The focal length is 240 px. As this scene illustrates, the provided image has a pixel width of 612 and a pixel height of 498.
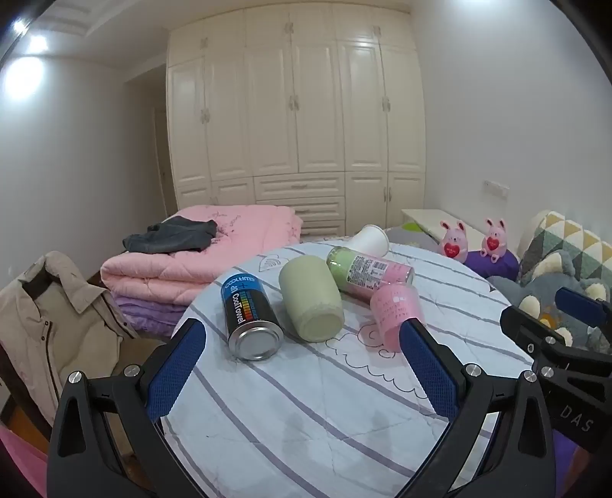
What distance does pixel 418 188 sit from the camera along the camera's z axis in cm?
196.3

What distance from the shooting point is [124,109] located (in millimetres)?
1924

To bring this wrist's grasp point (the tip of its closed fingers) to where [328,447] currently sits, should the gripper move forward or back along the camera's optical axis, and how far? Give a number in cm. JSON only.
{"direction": "forward", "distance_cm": 2.0}

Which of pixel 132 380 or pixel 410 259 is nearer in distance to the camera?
pixel 132 380

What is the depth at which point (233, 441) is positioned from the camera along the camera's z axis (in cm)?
15.4

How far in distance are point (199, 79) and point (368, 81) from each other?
149.2 centimetres

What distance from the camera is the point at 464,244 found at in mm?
646

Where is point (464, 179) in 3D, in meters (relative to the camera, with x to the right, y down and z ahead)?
(1.160, -0.513, 1.318)

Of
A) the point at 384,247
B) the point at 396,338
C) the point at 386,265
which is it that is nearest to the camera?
the point at 396,338

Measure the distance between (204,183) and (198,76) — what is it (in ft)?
3.399

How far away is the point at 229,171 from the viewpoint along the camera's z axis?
1921mm

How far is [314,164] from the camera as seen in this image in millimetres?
1902

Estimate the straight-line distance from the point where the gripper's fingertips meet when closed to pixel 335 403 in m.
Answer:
0.134

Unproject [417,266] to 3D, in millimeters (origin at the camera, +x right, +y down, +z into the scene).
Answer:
(231, 28, 430)

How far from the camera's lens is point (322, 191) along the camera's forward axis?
1998 mm

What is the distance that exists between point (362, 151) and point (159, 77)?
2.989m

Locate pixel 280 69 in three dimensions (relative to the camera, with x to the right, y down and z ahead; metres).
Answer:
(-0.168, -1.531, 1.544)

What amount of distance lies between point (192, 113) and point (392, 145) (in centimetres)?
180.3

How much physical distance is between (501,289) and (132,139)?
3697mm

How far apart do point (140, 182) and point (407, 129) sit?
325.1cm

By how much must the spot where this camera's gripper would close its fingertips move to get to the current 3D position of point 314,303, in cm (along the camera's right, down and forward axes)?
(1.6, 2.5, 13.5)

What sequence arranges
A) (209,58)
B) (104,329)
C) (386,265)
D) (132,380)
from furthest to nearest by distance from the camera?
(209,58), (104,329), (386,265), (132,380)

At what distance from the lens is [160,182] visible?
3092mm

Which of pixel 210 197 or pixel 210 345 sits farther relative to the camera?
pixel 210 197

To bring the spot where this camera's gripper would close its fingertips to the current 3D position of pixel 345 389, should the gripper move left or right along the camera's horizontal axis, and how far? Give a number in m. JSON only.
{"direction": "right", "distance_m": 0.046}

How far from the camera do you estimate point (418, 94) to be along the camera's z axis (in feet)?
5.248

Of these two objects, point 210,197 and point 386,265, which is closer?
point 386,265
